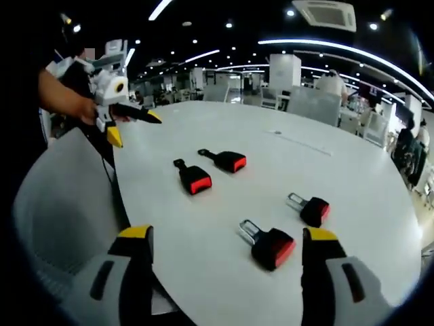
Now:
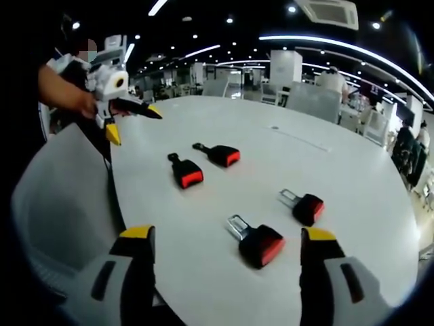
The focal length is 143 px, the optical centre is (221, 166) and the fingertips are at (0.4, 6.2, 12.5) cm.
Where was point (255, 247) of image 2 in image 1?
[268, 251]
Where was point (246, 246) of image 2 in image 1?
[258, 249]
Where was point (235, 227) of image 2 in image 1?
[247, 232]
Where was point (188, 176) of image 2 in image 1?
[196, 182]
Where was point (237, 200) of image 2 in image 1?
[245, 204]
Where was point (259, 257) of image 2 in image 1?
[272, 259]
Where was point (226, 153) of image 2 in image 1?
[233, 159]
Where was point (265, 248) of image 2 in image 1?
[277, 251]
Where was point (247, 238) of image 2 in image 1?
[259, 242]
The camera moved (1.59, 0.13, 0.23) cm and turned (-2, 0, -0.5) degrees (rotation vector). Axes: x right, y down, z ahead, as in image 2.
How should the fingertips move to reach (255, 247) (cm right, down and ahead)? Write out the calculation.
Same point in image 1: (268, 251)
Lens distortion: too large to triangulate
Estimated depth ~ 14.9 cm
Right of the camera ~ 4.2 cm
Down from the camera ~ 9.8 cm
Offset = (right, down, depth) - fingertips = (4.2, 9.8, 14.9) - (0.4, 6.2, 12.5) = (3.8, 3.6, 2.4) cm
Would closing now pinch that exact spot? no
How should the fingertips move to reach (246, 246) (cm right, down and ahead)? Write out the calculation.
Same point in image 1: (258, 249)
Lens distortion: too large to triangulate
Estimated depth ~ 15.6 cm
Right of the camera ~ 3.1 cm
Down from the camera ~ 9.9 cm
Offset = (right, down, depth) - fingertips = (3.1, 9.9, 15.6) - (0.4, 6.2, 12.5) = (2.7, 3.7, 3.1) cm
Would closing now pinch that exact spot? no
